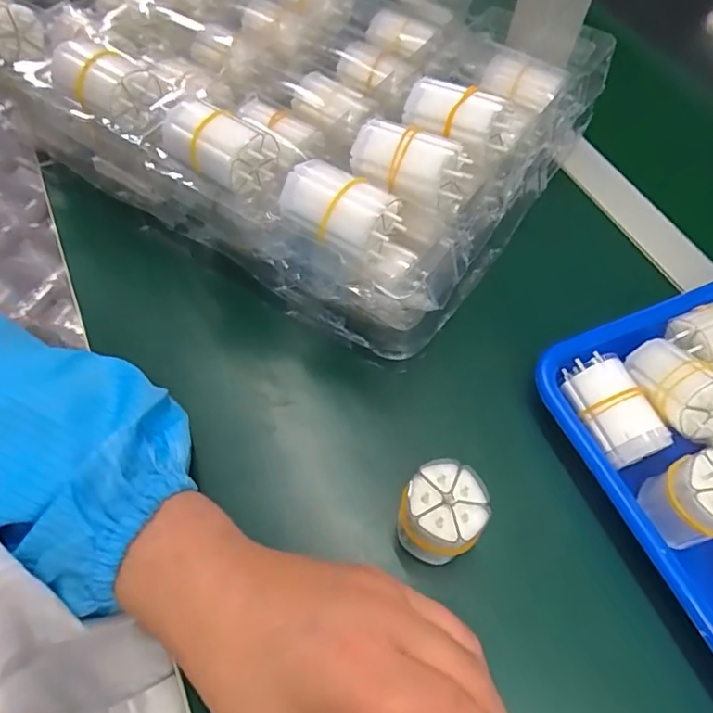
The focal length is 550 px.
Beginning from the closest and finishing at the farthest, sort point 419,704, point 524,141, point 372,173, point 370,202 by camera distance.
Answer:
1. point 419,704
2. point 370,202
3. point 372,173
4. point 524,141

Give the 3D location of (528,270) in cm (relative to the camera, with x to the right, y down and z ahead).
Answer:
(16.5, -8.3, 52.6)

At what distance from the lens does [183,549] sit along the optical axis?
24.1cm

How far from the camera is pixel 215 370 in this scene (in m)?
0.44

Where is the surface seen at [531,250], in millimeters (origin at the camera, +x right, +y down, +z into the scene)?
(164, -100, 514)

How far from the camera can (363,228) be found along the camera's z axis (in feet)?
0.91

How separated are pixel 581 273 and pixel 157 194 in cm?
38.7

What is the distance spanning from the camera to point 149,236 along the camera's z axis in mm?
417

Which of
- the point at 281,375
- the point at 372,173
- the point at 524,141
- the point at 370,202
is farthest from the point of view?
the point at 281,375

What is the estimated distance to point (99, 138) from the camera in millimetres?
364

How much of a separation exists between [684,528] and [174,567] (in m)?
0.27

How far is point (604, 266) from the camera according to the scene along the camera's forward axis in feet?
1.71

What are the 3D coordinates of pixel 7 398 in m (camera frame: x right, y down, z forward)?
(-0.165, 0.019, 0.263)

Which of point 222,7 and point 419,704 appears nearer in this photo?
point 419,704

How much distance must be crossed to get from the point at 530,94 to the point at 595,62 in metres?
0.05

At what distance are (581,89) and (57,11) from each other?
1.343 ft

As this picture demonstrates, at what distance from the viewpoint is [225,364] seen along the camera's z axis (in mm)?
435

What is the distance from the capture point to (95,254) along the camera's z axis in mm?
457

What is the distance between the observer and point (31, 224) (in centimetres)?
62.4

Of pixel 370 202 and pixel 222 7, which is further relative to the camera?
pixel 222 7

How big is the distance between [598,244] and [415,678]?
1.415 feet

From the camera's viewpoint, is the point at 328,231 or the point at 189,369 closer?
the point at 328,231

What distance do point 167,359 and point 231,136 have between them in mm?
228
